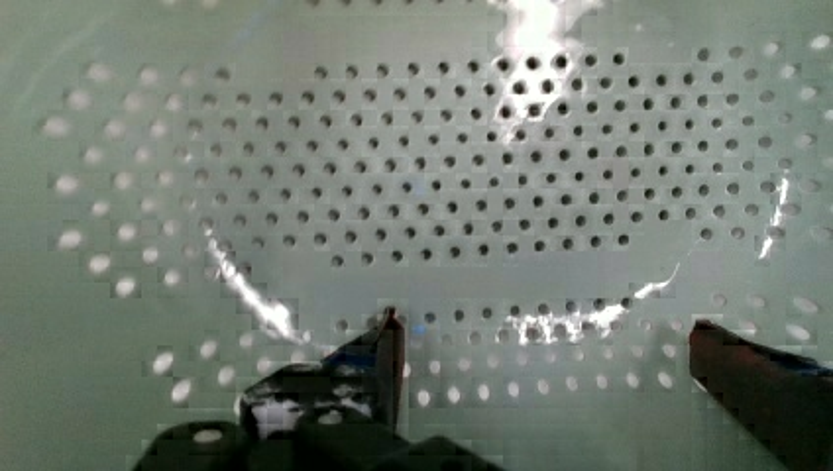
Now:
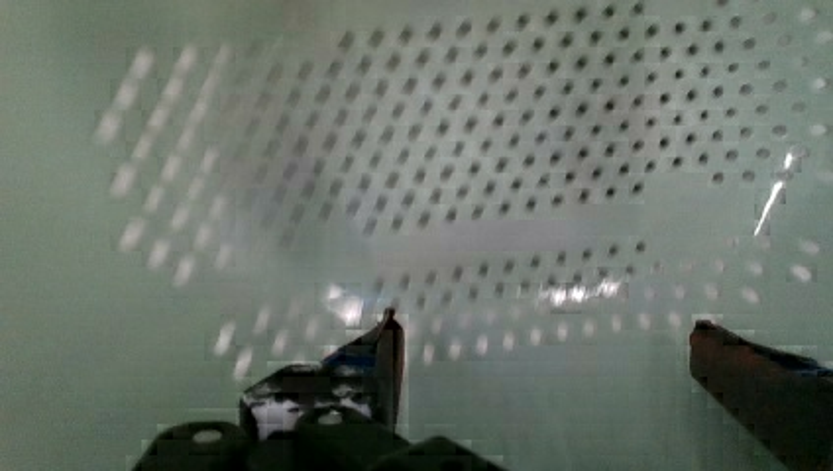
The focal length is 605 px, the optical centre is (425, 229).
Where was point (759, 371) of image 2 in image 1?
on the gripper
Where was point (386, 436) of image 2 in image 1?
on the gripper
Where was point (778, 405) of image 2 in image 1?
on the gripper
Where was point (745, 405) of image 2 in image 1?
on the gripper
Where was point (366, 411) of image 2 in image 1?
on the gripper
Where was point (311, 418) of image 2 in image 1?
on the gripper
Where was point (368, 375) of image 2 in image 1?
on the gripper
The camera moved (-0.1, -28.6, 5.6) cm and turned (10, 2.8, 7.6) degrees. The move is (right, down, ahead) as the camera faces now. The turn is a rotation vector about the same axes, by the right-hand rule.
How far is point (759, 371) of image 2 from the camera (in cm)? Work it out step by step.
Same point in image 1: it moves with the camera, so can't triangulate
Estimated depth ≈ 13.8 cm
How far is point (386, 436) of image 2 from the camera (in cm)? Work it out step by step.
Same point in image 1: it moves with the camera, so can't triangulate
Estimated depth ≈ 9.8 cm
